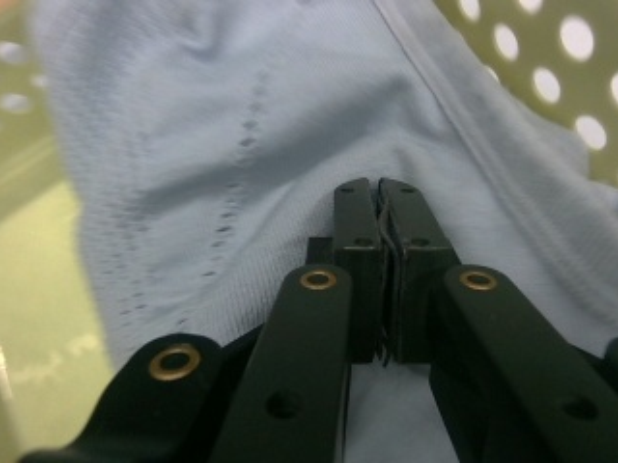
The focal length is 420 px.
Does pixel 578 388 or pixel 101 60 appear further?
pixel 101 60

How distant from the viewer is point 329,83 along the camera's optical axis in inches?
5.48

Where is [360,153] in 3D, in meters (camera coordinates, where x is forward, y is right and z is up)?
(0.140, 0.017, 0.026)

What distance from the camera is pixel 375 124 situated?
142 millimetres

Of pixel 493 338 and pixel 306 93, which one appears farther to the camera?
pixel 306 93

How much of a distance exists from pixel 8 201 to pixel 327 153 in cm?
13.7

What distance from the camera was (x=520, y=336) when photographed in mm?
60

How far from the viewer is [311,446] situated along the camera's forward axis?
0.046 m

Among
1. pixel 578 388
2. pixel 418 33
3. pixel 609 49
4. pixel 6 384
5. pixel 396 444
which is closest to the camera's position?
pixel 578 388

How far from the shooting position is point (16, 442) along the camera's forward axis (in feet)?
0.507

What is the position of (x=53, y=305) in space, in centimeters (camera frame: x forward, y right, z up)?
(16.7, -9.7, -2.8)

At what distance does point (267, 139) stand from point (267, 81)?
2.3 cm

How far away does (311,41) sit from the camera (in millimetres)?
151

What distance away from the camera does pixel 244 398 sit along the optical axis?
0.173 feet

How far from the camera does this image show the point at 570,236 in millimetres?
100

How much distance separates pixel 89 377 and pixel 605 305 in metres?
0.166

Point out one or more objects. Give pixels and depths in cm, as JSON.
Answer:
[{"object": "garment", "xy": [224, 145], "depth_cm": 14.4}]
